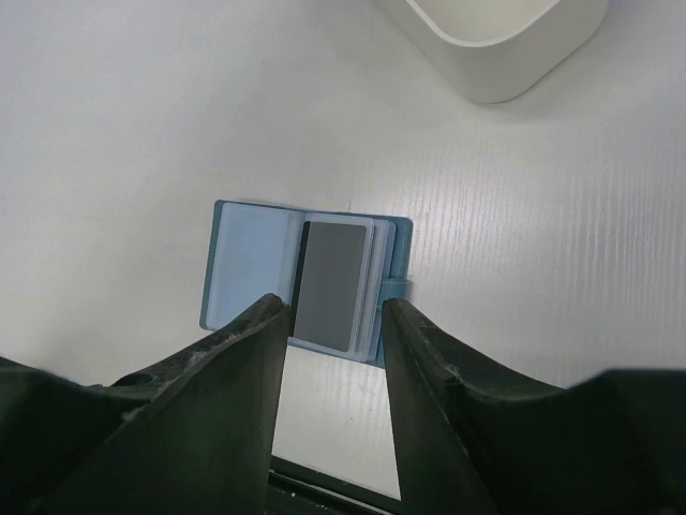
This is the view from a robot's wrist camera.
(1) Work out how far the grey card located at x=333, y=283 is from the camera's viewpoint. I need it in inches. A rough figure will do. Return JSON.
Solution: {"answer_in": 12}
